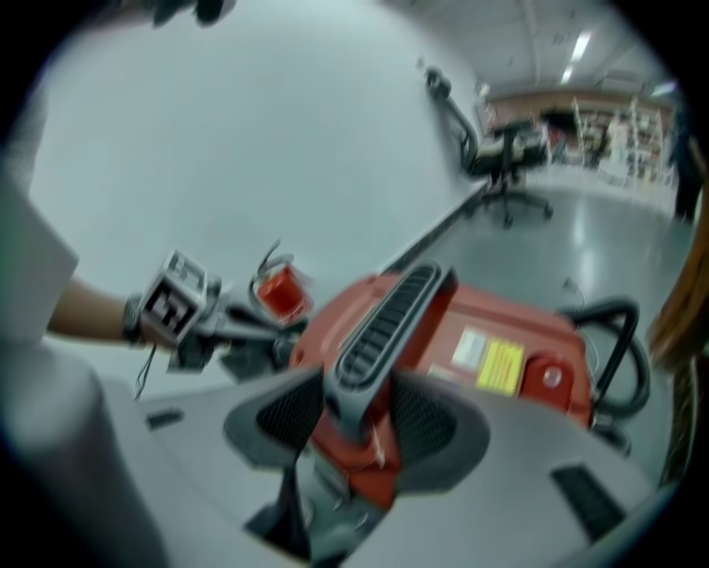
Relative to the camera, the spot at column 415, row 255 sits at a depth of 996 mm.
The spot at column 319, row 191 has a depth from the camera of 587 mm.
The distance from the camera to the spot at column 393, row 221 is 835 mm.
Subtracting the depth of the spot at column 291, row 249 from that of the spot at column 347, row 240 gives 124 mm.
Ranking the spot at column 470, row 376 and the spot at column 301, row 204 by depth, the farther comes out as the spot at column 301, row 204.
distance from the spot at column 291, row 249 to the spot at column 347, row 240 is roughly 243 mm
